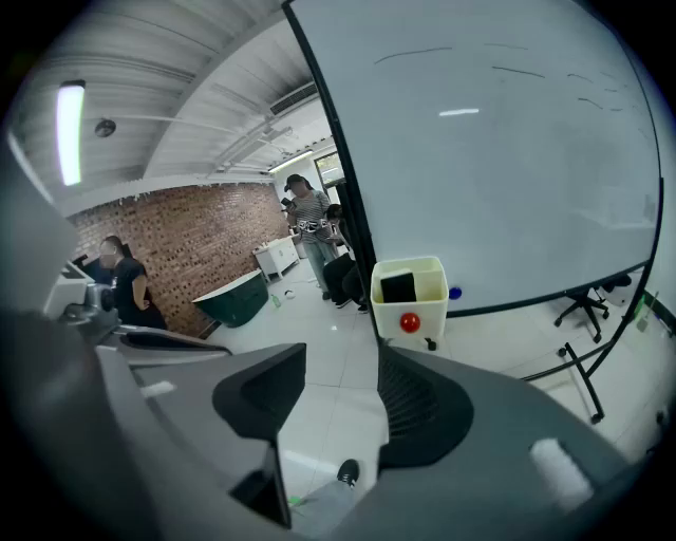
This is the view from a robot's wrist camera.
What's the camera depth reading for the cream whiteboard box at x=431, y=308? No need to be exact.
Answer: 21 centimeters.
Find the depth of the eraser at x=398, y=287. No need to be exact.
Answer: 26 centimeters.
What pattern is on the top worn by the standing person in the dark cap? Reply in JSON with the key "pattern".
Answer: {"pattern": "striped"}
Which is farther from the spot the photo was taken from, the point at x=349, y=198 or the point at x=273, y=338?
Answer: The point at x=273, y=338.
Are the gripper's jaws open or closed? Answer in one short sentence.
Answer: The gripper's jaws are open.
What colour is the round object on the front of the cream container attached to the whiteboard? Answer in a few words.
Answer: Bright red
